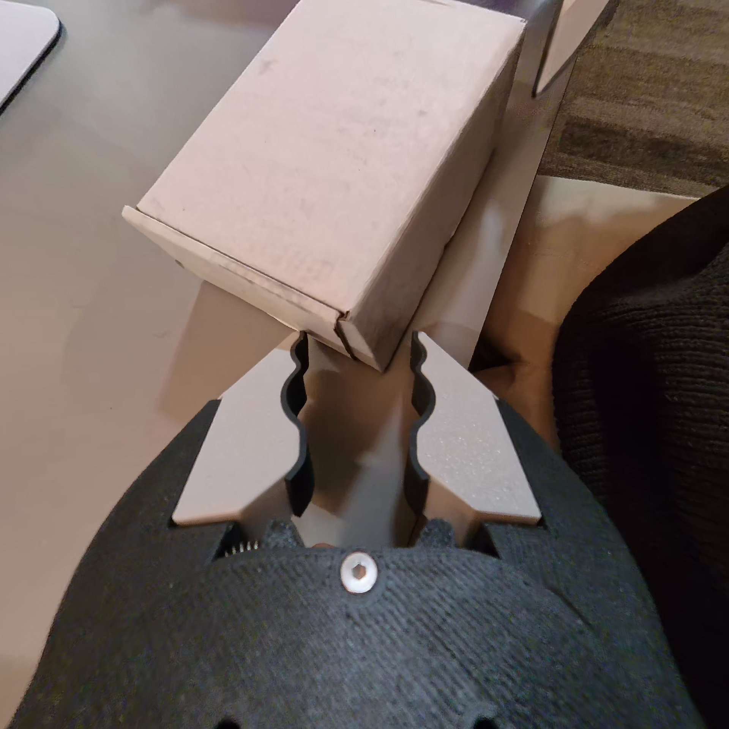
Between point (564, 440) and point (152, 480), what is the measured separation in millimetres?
212

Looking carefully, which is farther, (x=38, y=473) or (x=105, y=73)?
(x=105, y=73)

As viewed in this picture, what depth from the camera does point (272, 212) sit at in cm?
11.6

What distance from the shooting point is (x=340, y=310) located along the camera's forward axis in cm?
10.3

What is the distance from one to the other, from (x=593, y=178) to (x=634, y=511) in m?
1.209

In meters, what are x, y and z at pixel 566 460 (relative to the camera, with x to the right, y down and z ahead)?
(0.124, 0.059, 0.188)

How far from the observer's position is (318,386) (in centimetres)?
15.5

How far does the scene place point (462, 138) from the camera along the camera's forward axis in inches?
4.68

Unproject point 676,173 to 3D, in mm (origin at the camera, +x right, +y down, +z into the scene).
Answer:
(970, -593, 950)

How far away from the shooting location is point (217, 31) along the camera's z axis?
228 mm

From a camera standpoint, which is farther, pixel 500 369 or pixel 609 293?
pixel 500 369

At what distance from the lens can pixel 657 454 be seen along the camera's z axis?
0.150 m

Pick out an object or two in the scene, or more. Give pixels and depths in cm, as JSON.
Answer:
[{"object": "white tray", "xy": [23, 51], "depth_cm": 23.8}, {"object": "grey table", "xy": [79, 276], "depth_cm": 18.5}, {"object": "closed white mailer box", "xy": [335, 177], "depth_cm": 11.7}]

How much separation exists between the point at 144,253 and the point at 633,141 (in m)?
1.449

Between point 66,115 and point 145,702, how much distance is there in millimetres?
344

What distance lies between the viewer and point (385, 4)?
5.39 inches

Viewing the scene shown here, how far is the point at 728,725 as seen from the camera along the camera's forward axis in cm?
13.9

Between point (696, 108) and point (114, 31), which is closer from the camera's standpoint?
point (114, 31)
